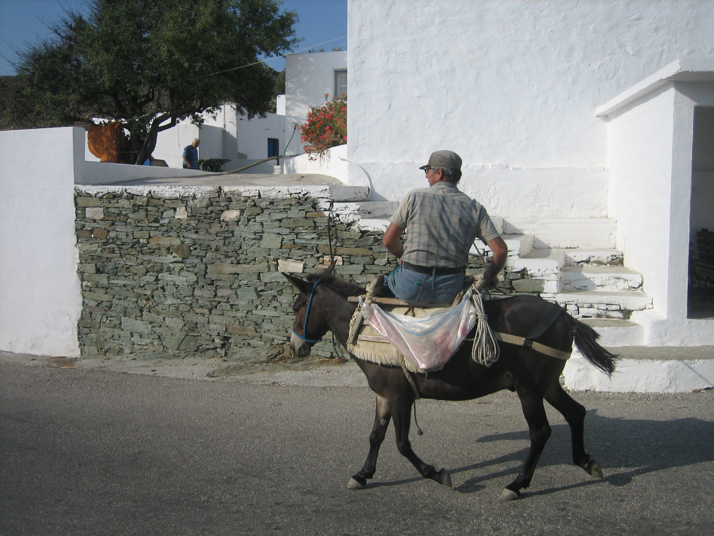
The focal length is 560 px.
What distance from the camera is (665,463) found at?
3.96 m

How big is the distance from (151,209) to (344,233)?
115 inches

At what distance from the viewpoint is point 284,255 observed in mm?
7340

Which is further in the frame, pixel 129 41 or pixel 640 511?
pixel 129 41

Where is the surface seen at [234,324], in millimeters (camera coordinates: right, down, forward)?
(-1688, 786, 7668)

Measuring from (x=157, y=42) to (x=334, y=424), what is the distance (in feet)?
38.5

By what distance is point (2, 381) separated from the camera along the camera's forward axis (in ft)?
22.7

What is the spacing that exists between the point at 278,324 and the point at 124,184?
11.0 feet

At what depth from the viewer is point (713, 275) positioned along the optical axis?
25.3 ft

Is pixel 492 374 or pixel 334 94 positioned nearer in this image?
pixel 492 374

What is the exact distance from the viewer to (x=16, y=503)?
3525 mm

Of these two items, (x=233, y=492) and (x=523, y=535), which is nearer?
(x=523, y=535)

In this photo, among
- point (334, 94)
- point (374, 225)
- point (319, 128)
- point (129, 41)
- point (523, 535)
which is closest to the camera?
point (523, 535)

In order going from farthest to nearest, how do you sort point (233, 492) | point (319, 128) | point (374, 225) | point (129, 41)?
point (129, 41)
point (319, 128)
point (374, 225)
point (233, 492)

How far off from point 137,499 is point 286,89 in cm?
1435

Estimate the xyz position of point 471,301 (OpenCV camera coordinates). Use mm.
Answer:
(731, 213, 3537)

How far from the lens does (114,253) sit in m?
8.16

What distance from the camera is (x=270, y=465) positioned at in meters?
4.09

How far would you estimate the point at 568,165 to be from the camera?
26.8ft

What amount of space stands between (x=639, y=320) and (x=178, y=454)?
497 centimetres

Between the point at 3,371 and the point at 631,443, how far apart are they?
765 cm

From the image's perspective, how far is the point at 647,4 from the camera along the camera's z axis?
7.92 m

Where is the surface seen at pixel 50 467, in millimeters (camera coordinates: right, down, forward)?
(-2247, 1463, 4070)
